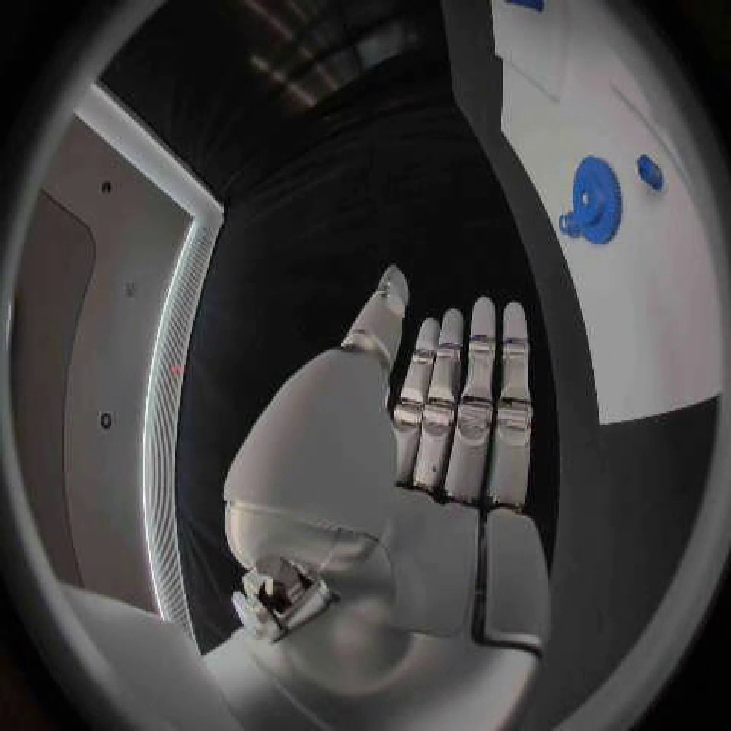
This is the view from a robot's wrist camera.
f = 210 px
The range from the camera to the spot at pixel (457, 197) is 61.1 centimetres.
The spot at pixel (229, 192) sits 124.2 centimetres from the camera.
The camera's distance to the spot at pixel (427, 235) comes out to 63.3 centimetres.
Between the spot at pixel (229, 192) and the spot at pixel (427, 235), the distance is 166.2 centimetres.
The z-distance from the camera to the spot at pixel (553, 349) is 22.3 centimetres.
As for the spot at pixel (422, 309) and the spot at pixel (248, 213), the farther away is the spot at pixel (248, 213).
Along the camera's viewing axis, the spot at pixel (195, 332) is 111.4 centimetres out.
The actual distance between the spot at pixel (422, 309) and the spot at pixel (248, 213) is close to 129.4 centimetres.
